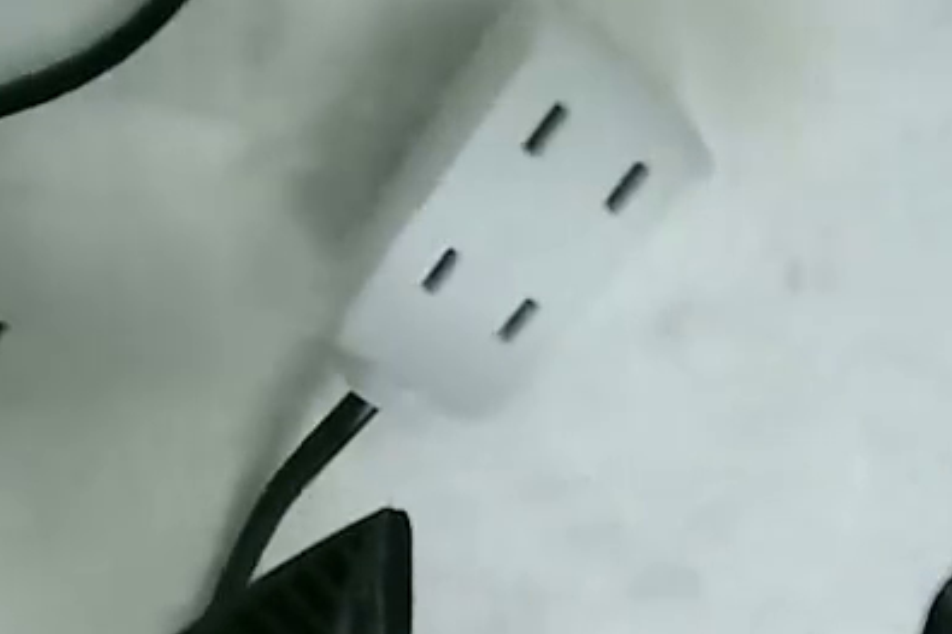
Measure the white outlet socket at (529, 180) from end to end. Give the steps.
Actual size: about 6.2 cm
Endpoints: (350, 386), (637, 58)
Size in pixels = sqrt((637 - 350)^2 + (386 - 58)^2) = 436 px
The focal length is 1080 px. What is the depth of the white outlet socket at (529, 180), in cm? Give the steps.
Depth = focal length * actual size / size in pixels = 1080 * 6.2 / 436 = 15.4 cm
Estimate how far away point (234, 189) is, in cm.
14.9
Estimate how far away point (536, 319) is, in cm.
15.4
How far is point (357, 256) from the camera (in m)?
0.153
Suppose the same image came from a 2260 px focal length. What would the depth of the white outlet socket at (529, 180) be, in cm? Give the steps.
Depth = focal length * actual size / size in pixels = 2260 * 6.2 / 436 = 32.1 cm
